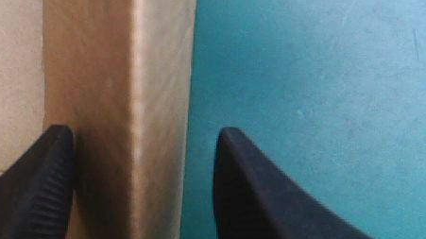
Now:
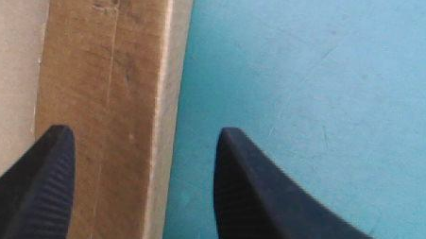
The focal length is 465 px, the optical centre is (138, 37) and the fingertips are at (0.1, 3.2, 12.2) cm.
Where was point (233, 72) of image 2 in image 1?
out of view
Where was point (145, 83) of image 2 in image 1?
out of view
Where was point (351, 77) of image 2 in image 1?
out of view
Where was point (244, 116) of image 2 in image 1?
[290, 26]
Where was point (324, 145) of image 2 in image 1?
[414, 56]
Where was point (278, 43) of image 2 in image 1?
out of view
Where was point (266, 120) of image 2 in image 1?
[325, 28]
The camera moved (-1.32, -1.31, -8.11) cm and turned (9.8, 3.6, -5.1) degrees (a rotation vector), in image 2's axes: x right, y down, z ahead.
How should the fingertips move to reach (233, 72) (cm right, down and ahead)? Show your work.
Match in image 1: out of view, so can't triangulate
Estimated depth ≈ 26.2 cm
Right of the camera = (x − centre x) × depth / focal length = (233 − 138) × 26.2 / 465 = 5.4 cm
Down from the camera = (y − centre y) × depth / focal length = (72 − 37) × 26.2 / 465 = 2.0 cm
Offset = (right, down, depth) − fingertips = (5.4, 2.0, 26.2) − (0.1, 3.2, 12.2) = (5.3, -1.2, 14.0) cm
Between the fingers? no
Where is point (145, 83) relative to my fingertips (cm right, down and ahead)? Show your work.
Match in image 1: out of view, so can't triangulate
Estimated depth ≈ 18.2 cm
Right of the camera = (x − centre x) × depth / focal length = (145 − 138) × 18.2 / 465 = 0.3 cm
Down from the camera = (y − centre y) × depth / focal length = (83 − 37) × 18.2 / 465 = 1.8 cm
Offset = (right, down, depth) − fingertips = (0.3, 1.8, 18.2) − (0.1, 3.2, 12.2) = (0.2, -1.4, 6.0) cm
Between the fingers? no
